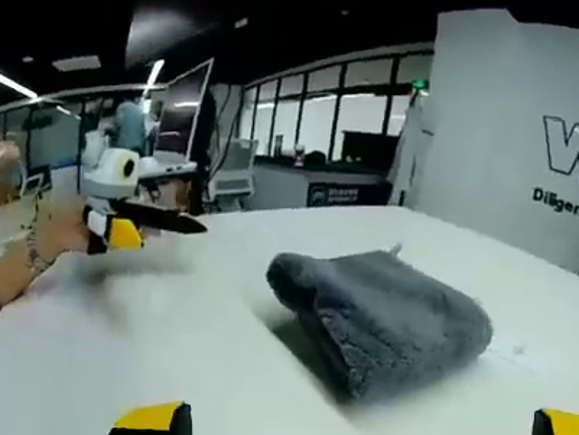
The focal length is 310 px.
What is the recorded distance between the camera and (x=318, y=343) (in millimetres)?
263

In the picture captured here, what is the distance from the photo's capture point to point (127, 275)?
418 mm

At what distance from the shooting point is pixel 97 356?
0.24 m

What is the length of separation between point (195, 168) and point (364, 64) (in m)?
4.19

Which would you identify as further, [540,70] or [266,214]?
[540,70]

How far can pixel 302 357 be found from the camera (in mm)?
274

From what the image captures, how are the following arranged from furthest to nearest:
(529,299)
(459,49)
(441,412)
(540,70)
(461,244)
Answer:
(459,49)
(540,70)
(461,244)
(529,299)
(441,412)

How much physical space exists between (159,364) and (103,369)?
0.195 ft

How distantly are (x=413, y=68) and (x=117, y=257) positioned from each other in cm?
400.5

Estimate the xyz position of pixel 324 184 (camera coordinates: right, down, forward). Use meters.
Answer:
(0.270, -0.267, 2.431)

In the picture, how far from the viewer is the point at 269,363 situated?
0.859 feet

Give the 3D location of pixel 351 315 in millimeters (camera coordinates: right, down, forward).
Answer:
(48, 77, 227)

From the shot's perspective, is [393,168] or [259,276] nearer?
[259,276]

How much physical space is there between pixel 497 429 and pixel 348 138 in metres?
4.13

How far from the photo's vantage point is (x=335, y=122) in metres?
4.63

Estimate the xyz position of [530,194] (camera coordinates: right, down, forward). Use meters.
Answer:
(1.907, -0.279, 1.914)

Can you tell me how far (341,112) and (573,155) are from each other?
3.42 m

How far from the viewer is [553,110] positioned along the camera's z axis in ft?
5.54

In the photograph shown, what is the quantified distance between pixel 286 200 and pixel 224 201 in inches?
26.26

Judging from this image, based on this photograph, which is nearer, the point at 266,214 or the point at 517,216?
the point at 266,214

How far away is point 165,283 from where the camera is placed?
40.2cm

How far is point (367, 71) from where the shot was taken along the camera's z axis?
4.04 metres

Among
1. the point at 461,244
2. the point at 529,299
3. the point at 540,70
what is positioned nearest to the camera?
the point at 529,299
